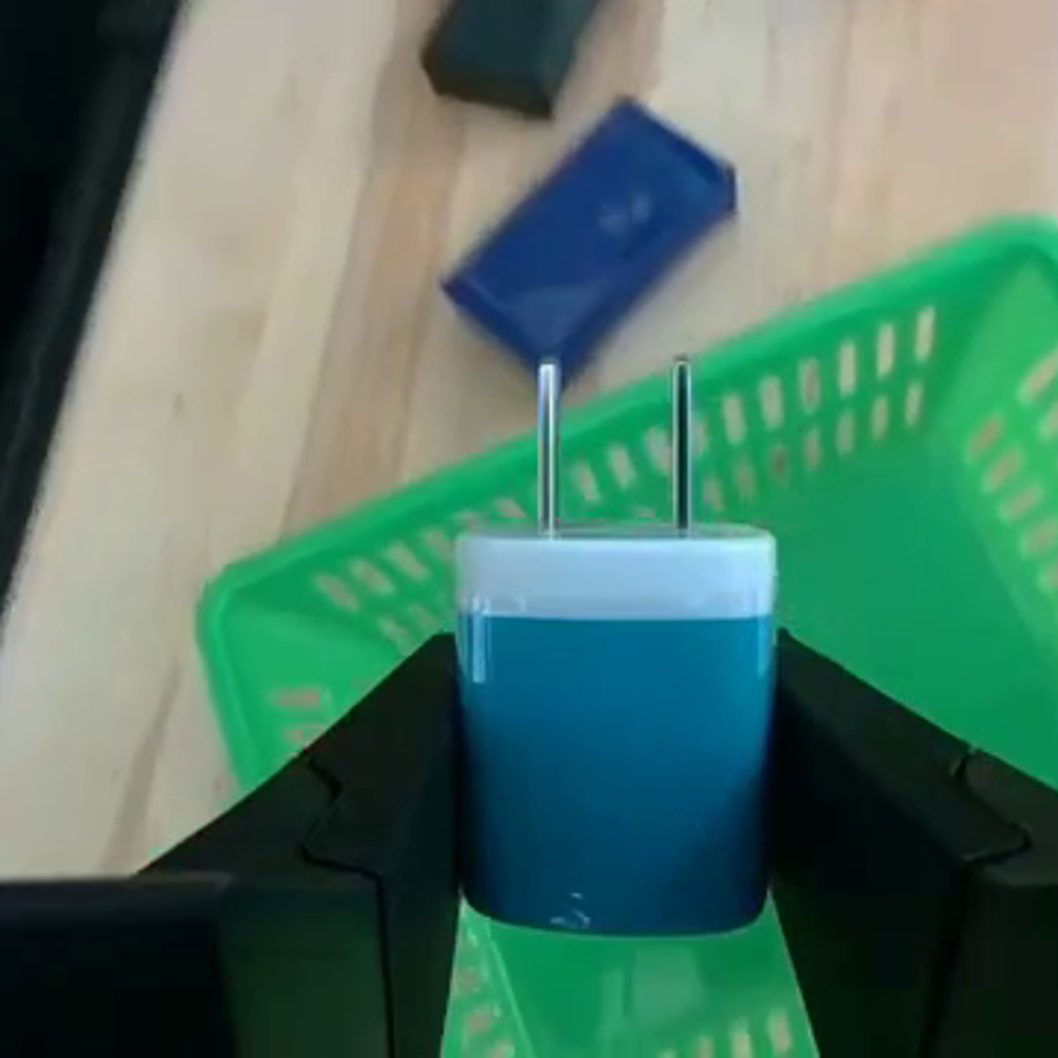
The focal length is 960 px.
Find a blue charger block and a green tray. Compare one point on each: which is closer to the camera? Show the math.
Blue charger block: pixel (548, 283), depth ≈ 21.8 cm
Green tray: pixel (1038, 574), depth ≈ 18.7 cm
Comparison: 18.7 < 21.8
Closer to the camera: green tray
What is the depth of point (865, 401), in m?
0.183
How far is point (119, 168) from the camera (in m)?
0.269
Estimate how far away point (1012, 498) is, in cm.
18.6
